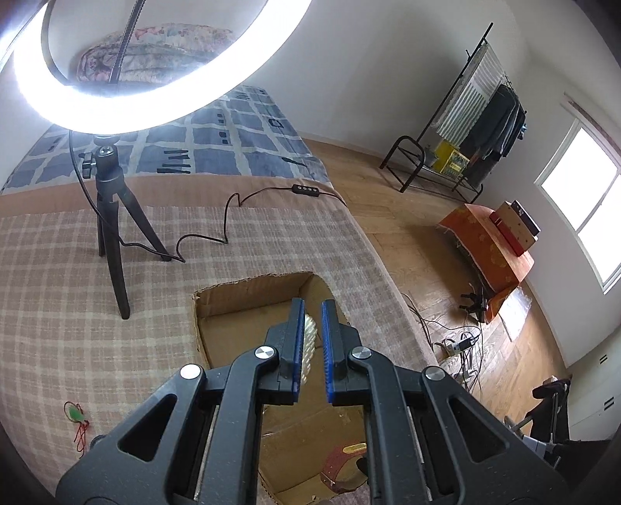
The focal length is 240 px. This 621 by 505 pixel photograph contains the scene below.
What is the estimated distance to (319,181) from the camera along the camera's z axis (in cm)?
66.9

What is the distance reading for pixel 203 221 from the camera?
38.0 cm

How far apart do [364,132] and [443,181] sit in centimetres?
134.2

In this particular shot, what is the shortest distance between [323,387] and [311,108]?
1.683 m

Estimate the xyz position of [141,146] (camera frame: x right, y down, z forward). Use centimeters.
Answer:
(-44.1, -25.6, 46.4)

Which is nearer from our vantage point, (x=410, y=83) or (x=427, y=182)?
(x=410, y=83)

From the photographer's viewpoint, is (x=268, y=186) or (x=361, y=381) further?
(x=268, y=186)

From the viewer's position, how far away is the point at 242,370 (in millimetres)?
66

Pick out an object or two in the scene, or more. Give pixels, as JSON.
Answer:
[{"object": "ring light", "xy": [163, 97]}]

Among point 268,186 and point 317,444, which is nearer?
point 317,444

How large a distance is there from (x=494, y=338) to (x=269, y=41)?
1.618 m

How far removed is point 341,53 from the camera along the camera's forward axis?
119.3cm

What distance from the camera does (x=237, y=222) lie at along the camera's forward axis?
410mm

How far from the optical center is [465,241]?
1.383 m

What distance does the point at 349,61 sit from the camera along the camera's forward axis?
1256mm

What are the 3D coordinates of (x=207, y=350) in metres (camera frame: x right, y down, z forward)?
(-0.122, 0.123, 0.243)

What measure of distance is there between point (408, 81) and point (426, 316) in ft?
5.737

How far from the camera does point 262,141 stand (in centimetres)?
70.6
